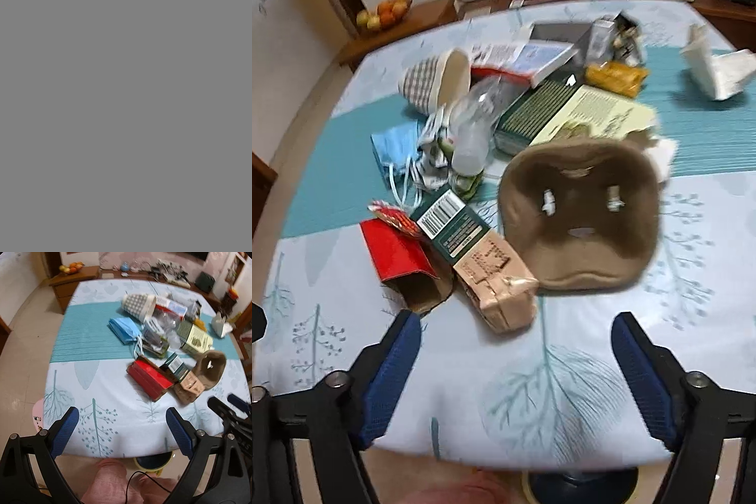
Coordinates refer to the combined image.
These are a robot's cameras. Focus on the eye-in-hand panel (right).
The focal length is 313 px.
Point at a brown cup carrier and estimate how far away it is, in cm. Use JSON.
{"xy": [579, 214], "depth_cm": 21.8}
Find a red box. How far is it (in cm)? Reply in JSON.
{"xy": [400, 257], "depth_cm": 21.9}
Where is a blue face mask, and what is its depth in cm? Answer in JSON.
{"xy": [395, 146], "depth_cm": 31.7}
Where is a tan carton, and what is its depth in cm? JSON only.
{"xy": [501, 284], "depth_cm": 18.8}
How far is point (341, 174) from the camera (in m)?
0.343
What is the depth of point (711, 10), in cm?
96.2
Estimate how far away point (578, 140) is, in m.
0.180
